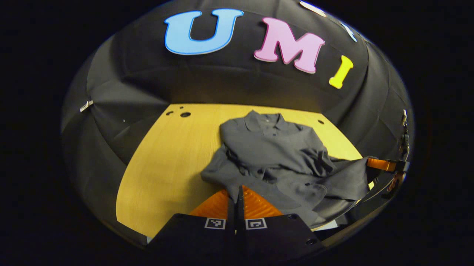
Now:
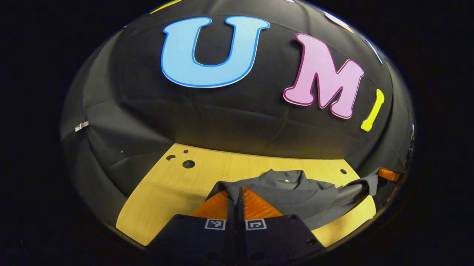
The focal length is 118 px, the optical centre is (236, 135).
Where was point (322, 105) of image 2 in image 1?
[286, 62]
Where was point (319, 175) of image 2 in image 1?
[297, 120]
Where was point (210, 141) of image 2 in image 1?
[202, 95]
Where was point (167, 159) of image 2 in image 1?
[166, 114]
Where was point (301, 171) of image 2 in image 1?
[279, 114]
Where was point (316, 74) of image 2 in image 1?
[278, 41]
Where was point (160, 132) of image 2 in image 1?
[159, 96]
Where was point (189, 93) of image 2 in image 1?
[185, 58]
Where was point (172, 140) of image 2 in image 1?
[169, 102]
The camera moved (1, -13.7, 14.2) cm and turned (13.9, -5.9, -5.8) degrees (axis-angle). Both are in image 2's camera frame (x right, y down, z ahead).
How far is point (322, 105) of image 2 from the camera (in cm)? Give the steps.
In image 1: (286, 62)
Lens distortion: too large to triangulate
Depth by eye: about 33.3 cm
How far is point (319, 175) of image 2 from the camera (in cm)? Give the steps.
In image 1: (297, 120)
Lens distortion: too large to triangulate
Depth by eye: about 44.1 cm
